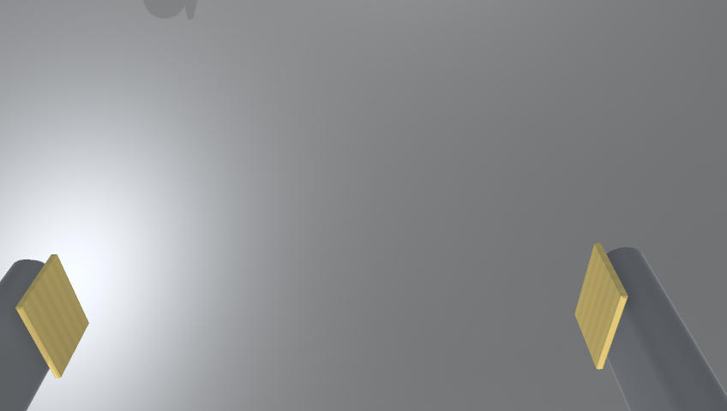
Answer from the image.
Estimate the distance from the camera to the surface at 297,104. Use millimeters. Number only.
152
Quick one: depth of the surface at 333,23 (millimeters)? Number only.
140
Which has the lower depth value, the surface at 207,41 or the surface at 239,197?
surface at 207,41
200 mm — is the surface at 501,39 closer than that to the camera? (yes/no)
Yes.
